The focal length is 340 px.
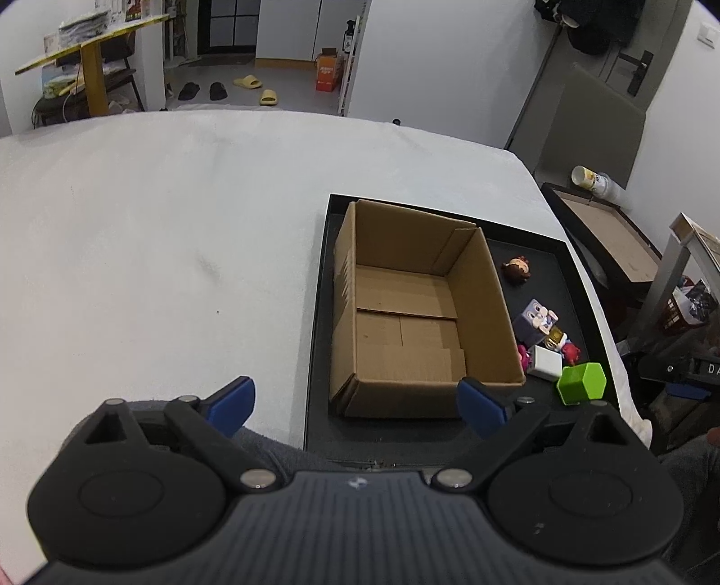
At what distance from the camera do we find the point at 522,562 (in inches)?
1.38

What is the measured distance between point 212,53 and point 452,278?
3.289m

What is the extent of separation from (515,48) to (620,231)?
1.072 metres

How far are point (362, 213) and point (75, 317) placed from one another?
1.182 feet

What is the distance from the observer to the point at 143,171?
1.565ft

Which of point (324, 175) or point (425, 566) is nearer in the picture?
point (425, 566)

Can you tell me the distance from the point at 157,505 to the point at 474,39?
5.717ft

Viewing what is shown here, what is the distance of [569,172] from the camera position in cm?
78.1

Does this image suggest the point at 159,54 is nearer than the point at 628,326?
No

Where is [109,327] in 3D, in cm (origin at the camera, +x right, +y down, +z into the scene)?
(-27.6, 2.9, 30.4)

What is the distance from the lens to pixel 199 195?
1.494 ft

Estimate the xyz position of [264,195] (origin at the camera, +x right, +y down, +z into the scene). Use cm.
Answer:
(-13.6, -15.9, 47.5)

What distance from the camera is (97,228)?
1.257 ft

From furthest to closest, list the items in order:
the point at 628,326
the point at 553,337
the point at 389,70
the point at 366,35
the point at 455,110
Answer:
the point at 455,110 > the point at 389,70 > the point at 366,35 > the point at 628,326 > the point at 553,337

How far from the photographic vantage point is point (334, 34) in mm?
1931

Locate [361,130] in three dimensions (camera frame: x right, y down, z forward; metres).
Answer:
(0.013, -0.369, 0.661)

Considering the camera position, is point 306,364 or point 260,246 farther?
point 260,246

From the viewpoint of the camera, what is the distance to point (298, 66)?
211.6 cm

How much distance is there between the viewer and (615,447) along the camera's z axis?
5.7cm

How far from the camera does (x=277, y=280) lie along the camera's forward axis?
0.383 meters

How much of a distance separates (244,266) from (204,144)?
34.5 centimetres

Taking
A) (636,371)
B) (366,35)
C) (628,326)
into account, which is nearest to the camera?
(636,371)

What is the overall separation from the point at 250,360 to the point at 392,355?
14.3cm
